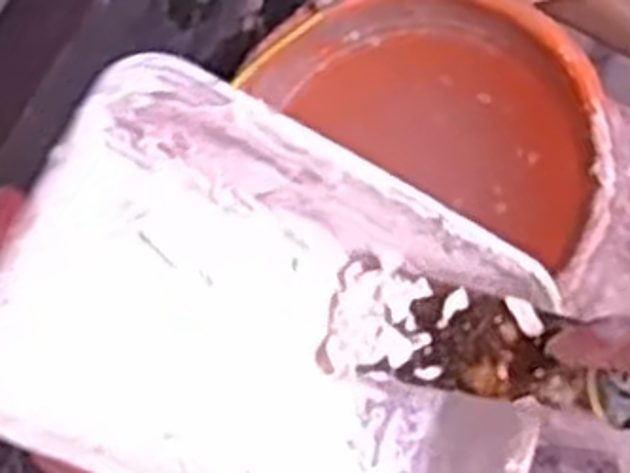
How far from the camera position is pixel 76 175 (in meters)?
0.403

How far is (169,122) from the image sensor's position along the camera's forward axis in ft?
1.319

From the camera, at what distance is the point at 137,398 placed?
0.395 meters

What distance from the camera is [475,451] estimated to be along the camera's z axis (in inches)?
16.82

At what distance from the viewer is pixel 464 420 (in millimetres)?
436

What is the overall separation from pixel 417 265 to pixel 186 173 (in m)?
0.081

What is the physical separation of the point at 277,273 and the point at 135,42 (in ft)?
1.557

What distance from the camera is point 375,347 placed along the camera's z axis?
0.425 meters

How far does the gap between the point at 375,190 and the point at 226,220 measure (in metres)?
0.050

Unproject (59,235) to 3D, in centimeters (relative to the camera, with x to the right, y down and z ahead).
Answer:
(-7.3, 0.0, 39.6)

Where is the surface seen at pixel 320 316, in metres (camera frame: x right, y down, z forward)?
(0.002, 0.026, 0.433)

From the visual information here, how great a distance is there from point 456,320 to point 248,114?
9.7cm

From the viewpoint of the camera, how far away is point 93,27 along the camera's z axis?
0.813m

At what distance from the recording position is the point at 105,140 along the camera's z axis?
1.342 feet

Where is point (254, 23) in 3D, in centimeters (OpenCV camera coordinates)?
(-4.7, -16.7, 104.3)

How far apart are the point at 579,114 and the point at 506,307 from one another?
540 mm

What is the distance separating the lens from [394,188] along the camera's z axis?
0.408 meters

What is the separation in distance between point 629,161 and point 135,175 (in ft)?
2.463
